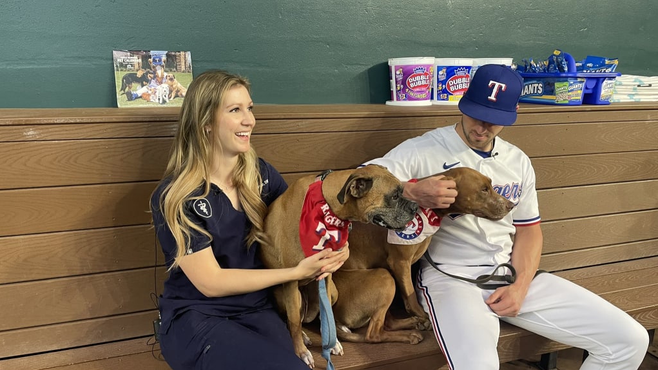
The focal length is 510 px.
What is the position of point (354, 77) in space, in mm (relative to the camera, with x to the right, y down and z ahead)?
(166, -695, 3264)

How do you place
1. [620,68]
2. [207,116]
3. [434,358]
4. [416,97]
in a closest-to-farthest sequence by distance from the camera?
[207,116] → [434,358] → [416,97] → [620,68]

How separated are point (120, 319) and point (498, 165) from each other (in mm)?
1919

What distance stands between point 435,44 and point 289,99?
1075 millimetres

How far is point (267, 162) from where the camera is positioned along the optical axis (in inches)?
93.8

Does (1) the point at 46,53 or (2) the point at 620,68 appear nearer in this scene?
(1) the point at 46,53

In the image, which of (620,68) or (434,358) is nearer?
(434,358)

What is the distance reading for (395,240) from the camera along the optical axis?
88.7 inches

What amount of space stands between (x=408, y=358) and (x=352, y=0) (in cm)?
211

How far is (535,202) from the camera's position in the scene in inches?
99.3

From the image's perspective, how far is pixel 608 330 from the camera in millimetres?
2202

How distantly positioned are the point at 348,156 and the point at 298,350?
105 cm

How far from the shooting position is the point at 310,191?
6.34 ft

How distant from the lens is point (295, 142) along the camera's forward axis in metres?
2.56

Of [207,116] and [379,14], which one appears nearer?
[207,116]

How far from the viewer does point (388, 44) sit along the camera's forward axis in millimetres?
3285

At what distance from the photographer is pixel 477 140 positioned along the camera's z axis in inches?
92.3

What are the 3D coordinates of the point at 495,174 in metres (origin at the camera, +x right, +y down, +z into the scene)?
(0.79, -0.05, 2.40)

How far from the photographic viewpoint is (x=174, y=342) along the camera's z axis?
1.93 meters

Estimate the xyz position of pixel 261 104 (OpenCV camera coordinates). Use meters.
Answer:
(-0.40, -0.48, 3.05)

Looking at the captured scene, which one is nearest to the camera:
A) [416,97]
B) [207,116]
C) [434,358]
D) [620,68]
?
[207,116]

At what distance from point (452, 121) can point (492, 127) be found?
1.92ft

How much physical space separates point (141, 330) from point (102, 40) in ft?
4.90
